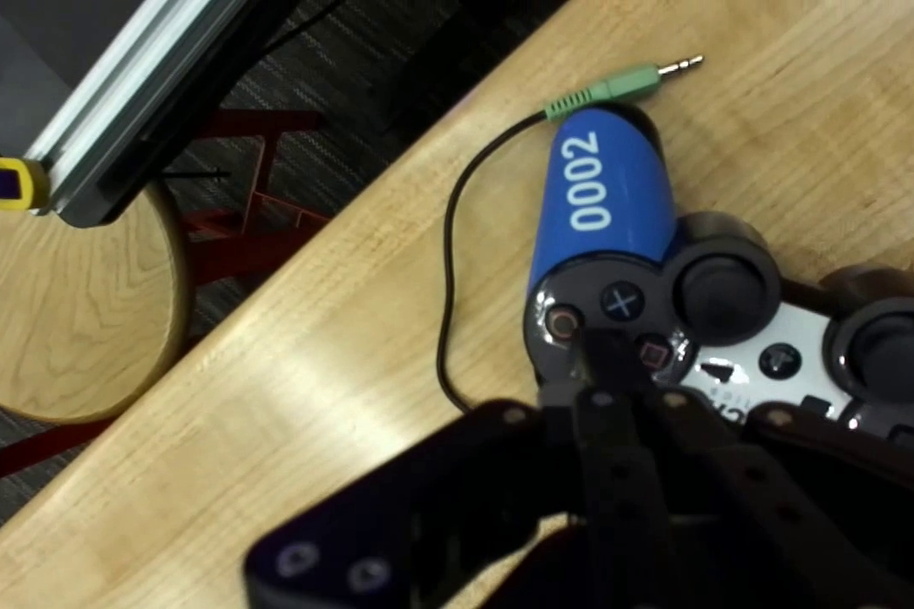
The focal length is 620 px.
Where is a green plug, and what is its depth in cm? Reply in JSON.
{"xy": [602, 92], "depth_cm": 19.2}
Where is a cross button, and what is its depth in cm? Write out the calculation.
Position in the image: (623, 300)
Endpoints: (601, 306), (643, 297)
Size in pixels = √((643 - 601)² + (306 - 297)²) = 43 px
Actual size ≈ 1.1 cm
Distance = focal length × actual size / size in pixels = 620 × 1.1 / 43 = 15.9 cm
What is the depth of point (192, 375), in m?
0.251
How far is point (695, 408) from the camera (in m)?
0.125
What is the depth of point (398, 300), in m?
0.230
